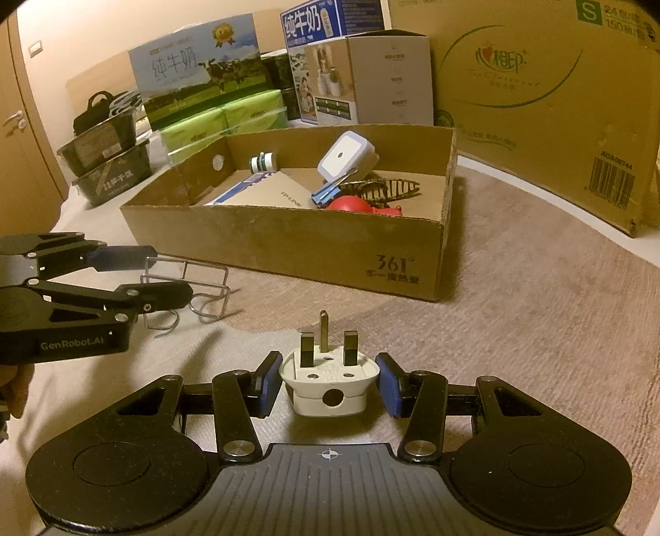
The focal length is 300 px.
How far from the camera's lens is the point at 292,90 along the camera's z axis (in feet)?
2.02

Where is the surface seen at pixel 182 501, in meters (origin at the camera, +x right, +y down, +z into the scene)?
(-0.025, 0.037, 0.039)

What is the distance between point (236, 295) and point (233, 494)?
0.690 ft

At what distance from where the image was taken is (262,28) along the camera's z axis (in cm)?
133.2

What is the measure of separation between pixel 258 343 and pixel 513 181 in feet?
1.15

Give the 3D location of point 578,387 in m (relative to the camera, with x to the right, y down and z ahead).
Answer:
(0.154, 0.063, 0.136)

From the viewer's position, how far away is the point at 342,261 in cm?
21.4

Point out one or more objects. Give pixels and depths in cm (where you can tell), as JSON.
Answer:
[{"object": "white night light", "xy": [346, 156], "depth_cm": 32.0}, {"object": "shallow cardboard tray", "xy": [288, 247], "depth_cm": 22.4}, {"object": "small green-striped bottle", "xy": [261, 161], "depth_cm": 39.2}, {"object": "bent wire rack", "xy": [206, 284]}, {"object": "white three-pin plug", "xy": [328, 375], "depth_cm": 12.3}]

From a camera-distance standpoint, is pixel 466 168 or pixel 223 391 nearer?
pixel 223 391

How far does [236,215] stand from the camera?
0.22 metres

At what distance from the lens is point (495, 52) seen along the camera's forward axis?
24.7 cm

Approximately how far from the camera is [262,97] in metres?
0.54

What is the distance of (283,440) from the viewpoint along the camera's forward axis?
0.507 ft

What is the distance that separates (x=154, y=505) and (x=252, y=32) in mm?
743

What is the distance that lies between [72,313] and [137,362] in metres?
0.12

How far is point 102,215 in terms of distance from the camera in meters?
0.47

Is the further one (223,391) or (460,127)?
(460,127)

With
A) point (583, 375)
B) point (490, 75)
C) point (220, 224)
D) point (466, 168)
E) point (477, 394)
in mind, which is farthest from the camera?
point (466, 168)
